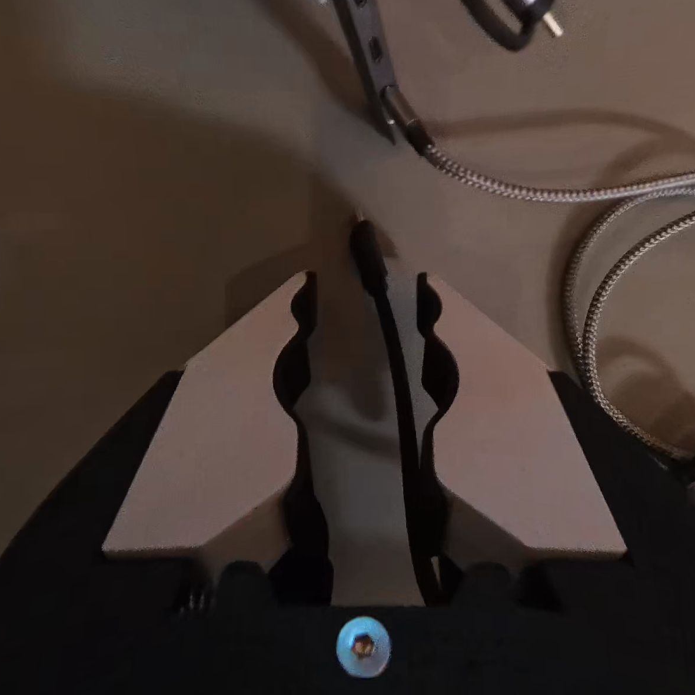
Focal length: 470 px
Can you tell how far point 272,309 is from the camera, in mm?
115 mm

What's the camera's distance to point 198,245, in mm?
165 mm

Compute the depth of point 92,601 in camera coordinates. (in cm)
6.2 cm

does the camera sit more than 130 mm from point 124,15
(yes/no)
yes

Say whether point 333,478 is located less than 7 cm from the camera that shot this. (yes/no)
no

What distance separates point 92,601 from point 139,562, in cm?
0.6 cm

